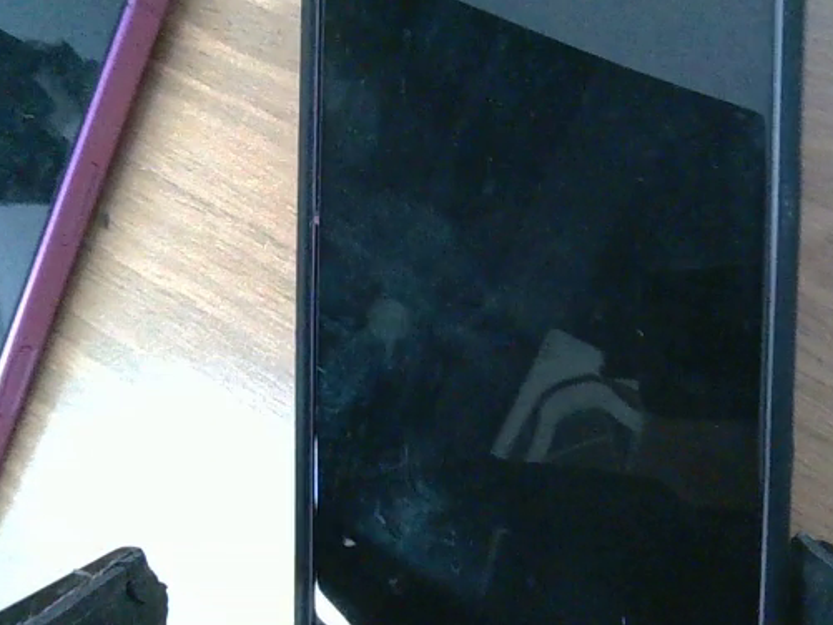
Which way is the phone @ (549, 143) from the gripper, left or right? Tell me briefly. Right, that's it.
Estimate how much forward motion is left before the fingertips come level with the matte black case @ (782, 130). Answer in a sentence. The matte black case is 0.024 meters ahead.
how much do we shift the wrist sideways to center the fingers on the matte black case
Reply in plain English. Roughly 0.043 meters to the right for the matte black case.
In gripper-forward terms, how far away is the phone @ (549, 143) from the tips? Tell me briefly. Around 0.033 meters to go.
Looking through the gripper camera, what's the vertical distance between the gripper's aim line and the matte black case? Tell me briefly. A correction of 0.060 meters up.
Is the phone @ (549, 143) higher or lower than the gripper's aim point in the wrist camera, and by what distance? Tell me briefly. A correction of 0.057 meters up.
